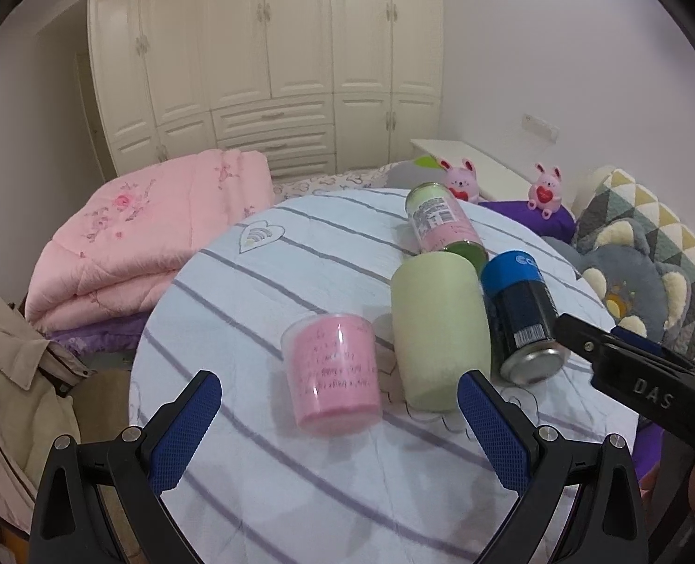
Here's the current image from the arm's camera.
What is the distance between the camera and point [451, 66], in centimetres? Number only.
146.4
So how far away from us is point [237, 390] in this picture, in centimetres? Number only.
20.8
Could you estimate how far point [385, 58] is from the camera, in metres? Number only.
1.472
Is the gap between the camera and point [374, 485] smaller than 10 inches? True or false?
true
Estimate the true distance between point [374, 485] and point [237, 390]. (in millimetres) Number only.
128
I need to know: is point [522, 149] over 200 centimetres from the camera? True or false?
false
